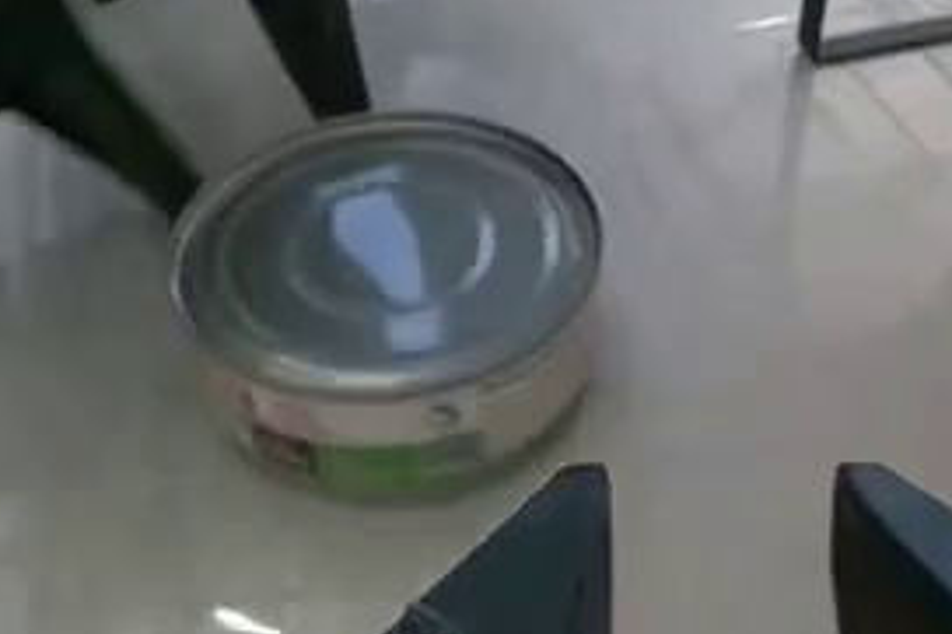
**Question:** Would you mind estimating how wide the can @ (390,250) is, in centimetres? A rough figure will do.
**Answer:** Best guess: 8 centimetres.

